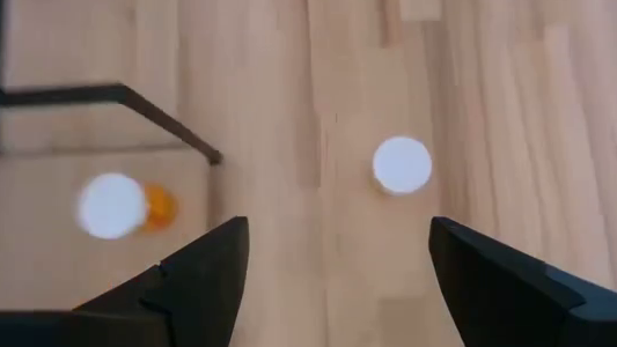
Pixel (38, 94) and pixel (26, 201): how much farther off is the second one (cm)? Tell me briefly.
Compared with pixel (38, 94), pixel (26, 201) is farther from the lens by 13.5 centimeters.
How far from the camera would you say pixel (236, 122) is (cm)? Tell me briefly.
Pixel (236, 122) has a depth from the camera of 37.9 centimeters.
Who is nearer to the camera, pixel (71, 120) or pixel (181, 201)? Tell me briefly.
Of the two, pixel (71, 120) and pixel (181, 201), the one nearest the camera is pixel (181, 201).
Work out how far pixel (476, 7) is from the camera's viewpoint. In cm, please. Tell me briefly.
The distance from the camera to pixel (476, 7) is 38.2 centimeters.
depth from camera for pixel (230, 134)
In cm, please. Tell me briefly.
From the lens, pixel (230, 134) is about 37.8 centimeters away.
